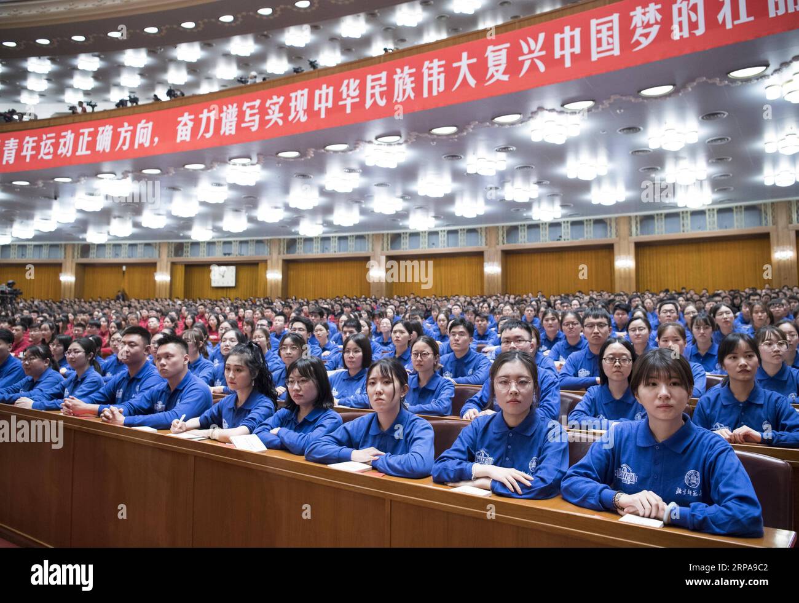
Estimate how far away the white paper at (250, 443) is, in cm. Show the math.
Edge pixels: (231, 443), (263, 443)
Physical size: about 16.1 cm
Size in pixels = 263 - 231 = 32 px
Focal length: about 530 px
Depth = focal length * physical size / size in pixels = 530 * 16.1 / 32 = 266.7 cm
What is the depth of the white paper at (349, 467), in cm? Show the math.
Edge pixels: (327, 465), (371, 468)
Physical size: about 19.3 cm
Size in pixels = sqrt((371 - 327)^2 + (468 - 465)^2) = 44 px
Depth = focal length * physical size / size in pixels = 530 * 19.3 / 44 = 232.5 cm
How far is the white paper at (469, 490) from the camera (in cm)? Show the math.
Edge pixels: (452, 488), (490, 496)
Physical size: about 14.7 cm
Size in pixels = sqrt((490 - 452)^2 + (496 - 488)^2) = 39 px
Depth = focal length * physical size / size in pixels = 530 * 14.7 / 39 = 199.8 cm
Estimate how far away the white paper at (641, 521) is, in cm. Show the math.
Edge pixels: (620, 517), (663, 525)
Physical size: about 14.2 cm
Size in pixels = sqrt((663 - 620)^2 + (525 - 517)^2) = 44 px
Depth = focal length * physical size / size in pixels = 530 * 14.2 / 44 = 171.0 cm
